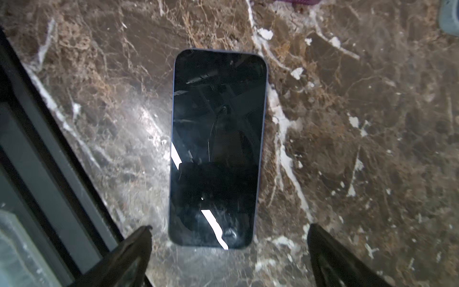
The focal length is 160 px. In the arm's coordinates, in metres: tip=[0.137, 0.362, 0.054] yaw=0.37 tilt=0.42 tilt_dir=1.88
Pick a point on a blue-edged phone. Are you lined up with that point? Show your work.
Blue-edged phone: at (215, 136)
Spot straight below the gripper: (226, 204)
Offset right in the picture ~ -0.008 m
Offset up in the picture ~ 0.054 m
Picture right, in the arm's axes = (cos(yaw), sin(yaw)) = (cos(0.37), sin(0.37)) = (0.932, 0.362)
Picture up, in the arm's axes = (-sin(yaw), cos(yaw)) = (-0.362, 0.932)
Move = offset right * picture right + offset up * picture up = -0.008 * (0.932, 0.362) + 0.054 * (-0.362, 0.932) = (-0.027, 0.047) m
Goal = tip + move = (0.137, 0.362) + (-0.027, 0.047) = (0.110, 0.409) m
Length of the move = sqrt((-0.027)**2 + 0.047**2) = 0.054 m
Lined up (within 0.02 m)? 0.054 >= 0.02, so no
